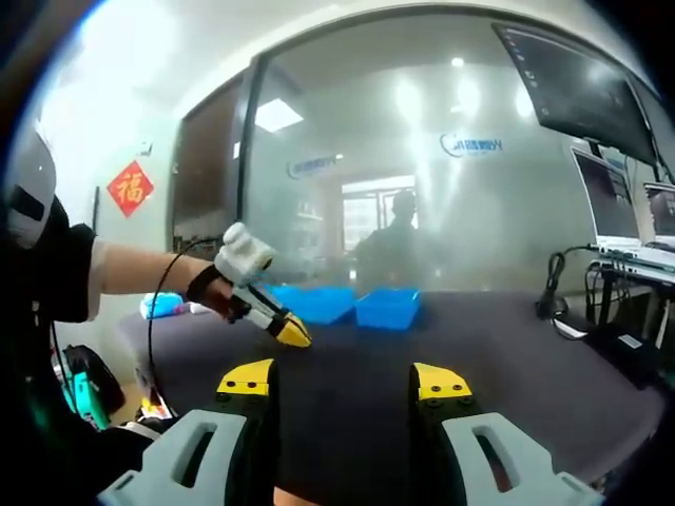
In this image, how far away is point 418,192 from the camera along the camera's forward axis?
0.724 m

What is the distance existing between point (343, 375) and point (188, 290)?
0.250m

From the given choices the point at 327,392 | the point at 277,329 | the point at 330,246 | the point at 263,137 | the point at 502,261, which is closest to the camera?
the point at 327,392

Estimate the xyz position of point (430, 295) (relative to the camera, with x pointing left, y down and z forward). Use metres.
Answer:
(-0.267, 0.115, 0.689)

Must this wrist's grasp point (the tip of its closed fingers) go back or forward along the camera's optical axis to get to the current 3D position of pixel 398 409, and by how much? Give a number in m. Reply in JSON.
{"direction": "forward", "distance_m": 0.058}

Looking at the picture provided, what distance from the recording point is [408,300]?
0.531 m

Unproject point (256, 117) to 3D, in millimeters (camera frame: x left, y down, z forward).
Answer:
(498, -774, 956)

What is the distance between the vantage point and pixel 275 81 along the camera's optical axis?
90.3 centimetres

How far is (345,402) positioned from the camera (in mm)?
206

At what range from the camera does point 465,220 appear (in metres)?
0.674

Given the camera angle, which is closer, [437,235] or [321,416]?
[321,416]

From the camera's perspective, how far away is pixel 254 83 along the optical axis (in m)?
0.939

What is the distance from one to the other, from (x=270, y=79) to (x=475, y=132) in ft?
3.663

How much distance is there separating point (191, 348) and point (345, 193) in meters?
0.709

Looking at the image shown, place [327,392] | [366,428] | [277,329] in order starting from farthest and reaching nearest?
[277,329], [327,392], [366,428]

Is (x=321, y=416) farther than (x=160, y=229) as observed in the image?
No

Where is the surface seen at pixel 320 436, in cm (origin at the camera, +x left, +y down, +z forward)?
(2.5, 15.7, 15.2)

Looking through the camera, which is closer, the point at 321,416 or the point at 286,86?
the point at 321,416

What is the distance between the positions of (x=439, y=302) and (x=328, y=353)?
0.394 meters

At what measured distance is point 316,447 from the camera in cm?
13.8

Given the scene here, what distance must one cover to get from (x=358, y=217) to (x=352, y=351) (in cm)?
56.0

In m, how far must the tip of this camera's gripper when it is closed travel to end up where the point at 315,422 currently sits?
0.119

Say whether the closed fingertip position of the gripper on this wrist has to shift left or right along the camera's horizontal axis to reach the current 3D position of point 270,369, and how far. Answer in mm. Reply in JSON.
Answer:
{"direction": "left", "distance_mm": 49}

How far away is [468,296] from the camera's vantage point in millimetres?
617

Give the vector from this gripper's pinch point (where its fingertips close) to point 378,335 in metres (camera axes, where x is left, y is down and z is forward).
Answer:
(-0.043, 0.085, 0.269)

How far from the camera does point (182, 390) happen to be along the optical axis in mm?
187

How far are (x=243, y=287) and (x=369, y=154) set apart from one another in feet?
2.274
